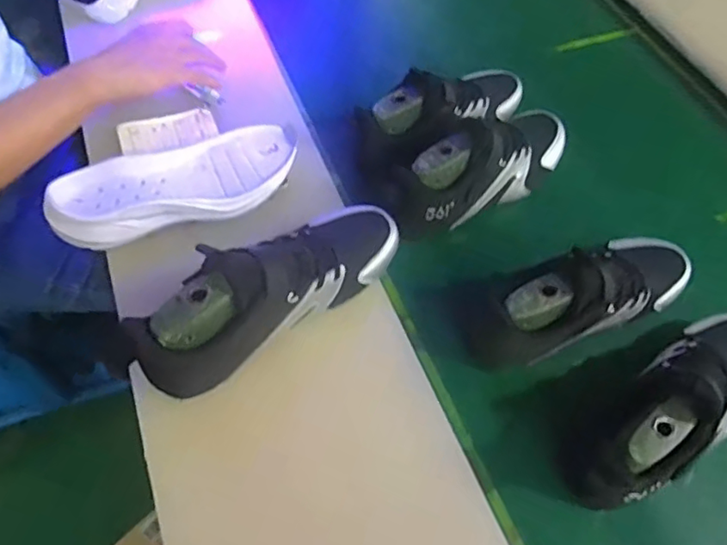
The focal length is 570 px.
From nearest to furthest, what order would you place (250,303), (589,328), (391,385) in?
(250,303) → (391,385) → (589,328)

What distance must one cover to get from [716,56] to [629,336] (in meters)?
0.500

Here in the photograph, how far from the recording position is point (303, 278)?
17.84 inches

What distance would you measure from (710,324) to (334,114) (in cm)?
48.2

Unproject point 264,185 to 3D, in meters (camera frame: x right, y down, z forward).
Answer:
(-0.098, -0.086, 0.558)

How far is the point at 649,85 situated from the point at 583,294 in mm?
432

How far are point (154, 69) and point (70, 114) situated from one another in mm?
96

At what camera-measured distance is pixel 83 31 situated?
27.52 inches

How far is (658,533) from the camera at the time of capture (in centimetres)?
48.8

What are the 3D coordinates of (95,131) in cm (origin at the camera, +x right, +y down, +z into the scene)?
(-28.7, -15.1, 60.1)

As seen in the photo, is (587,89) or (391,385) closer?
(391,385)

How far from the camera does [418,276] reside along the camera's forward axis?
601 millimetres

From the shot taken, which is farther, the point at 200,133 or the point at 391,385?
the point at 200,133

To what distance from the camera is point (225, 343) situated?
0.435 metres

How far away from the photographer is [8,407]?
110.4 centimetres

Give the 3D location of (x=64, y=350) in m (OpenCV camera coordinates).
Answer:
(-0.556, 0.144, 1.058)

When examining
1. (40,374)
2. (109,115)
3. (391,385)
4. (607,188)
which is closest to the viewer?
(391,385)

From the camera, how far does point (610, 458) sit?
44.3 centimetres

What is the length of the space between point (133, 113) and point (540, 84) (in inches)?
20.79

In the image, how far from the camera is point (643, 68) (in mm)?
784

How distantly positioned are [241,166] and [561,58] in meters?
0.508

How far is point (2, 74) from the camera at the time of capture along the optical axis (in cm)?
68.3

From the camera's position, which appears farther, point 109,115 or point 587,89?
point 587,89
